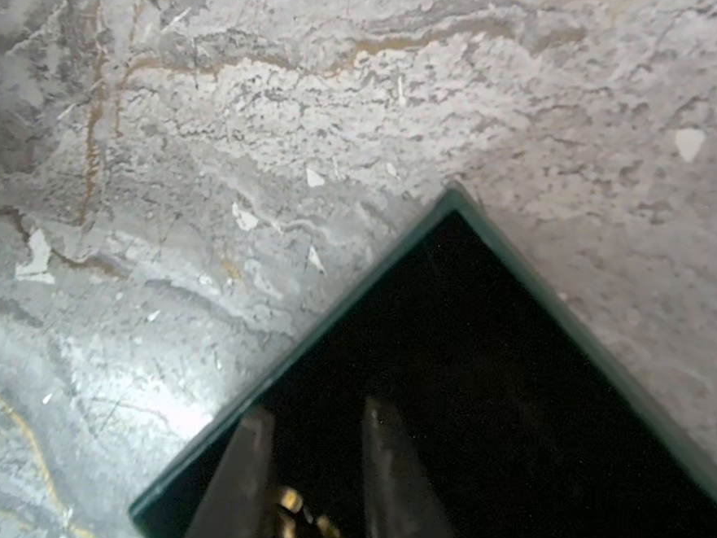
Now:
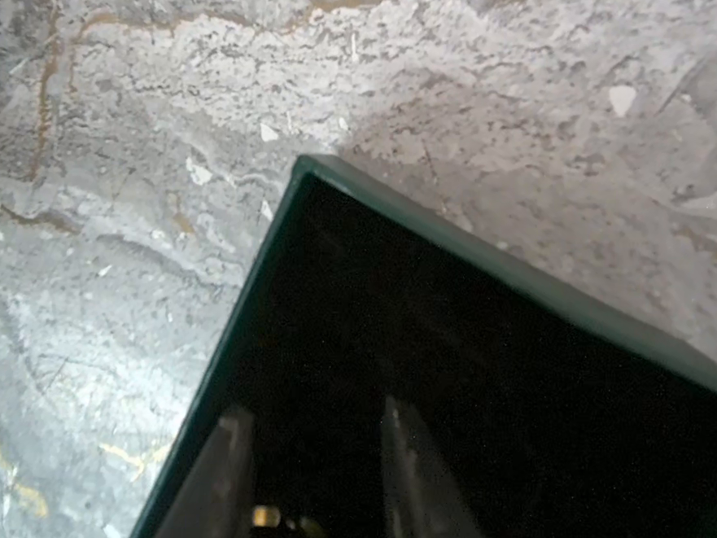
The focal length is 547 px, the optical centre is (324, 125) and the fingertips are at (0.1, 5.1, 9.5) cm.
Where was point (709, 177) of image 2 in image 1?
out of view
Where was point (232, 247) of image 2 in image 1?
[279, 294]
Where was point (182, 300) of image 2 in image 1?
[231, 347]
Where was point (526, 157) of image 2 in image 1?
[585, 204]
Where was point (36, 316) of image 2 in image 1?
[87, 359]
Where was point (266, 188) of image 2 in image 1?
[313, 234]
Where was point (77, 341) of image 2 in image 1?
[128, 385]
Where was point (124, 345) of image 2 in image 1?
[174, 391]
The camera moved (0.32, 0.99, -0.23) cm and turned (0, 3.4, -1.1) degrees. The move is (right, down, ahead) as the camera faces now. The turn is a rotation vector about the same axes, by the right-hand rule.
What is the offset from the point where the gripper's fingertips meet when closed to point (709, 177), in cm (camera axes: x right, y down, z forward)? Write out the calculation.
In image 1: out of view, so can't triangulate
Depth by eye ≈ 11.3 cm
Right of the camera = (x - centre x) × depth / focal length = (709 - 324) × 11.3 / 547 = 8.0 cm
Down from the camera = (y - centre y) × depth / focal length = (177 - 125) × 11.3 / 547 = 1.1 cm
Offset = (right, down, depth) - fingertips = (8.0, 1.1, 11.3) - (0.1, 5.1, 9.5) = (7.9, -4.0, 1.8) cm
Between the fingers? no
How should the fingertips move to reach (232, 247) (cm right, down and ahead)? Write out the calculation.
In image 1: (279, 294)
Lens distortion: small
Corrected for the turn = (279, 294) rotated by (0, -3.4, 1.1) degrees = (243, 294)
Parallax in y = 294 - 247 = 47 px
Pixels from centre = 294 - 125 = 169 px
Depth = (focal length × move down - pixels from centre × move ahead) / parallax = (547 × 0.99 - 169 × (-0.23)) / 47 = (541.53 - (-38.87)) / 47 = 580.4 / 47 = 12.3 cm
Right of the camera ≈ -2.1 cm
Down from the camera ≈ 2.6 cm
Offset = (right, down, depth) - fingertips = (-2.1, 2.6, 12.3) - (0.1, 5.1, 9.5) = (-2.2, -2.5, 2.8) cm
Between the fingers? no
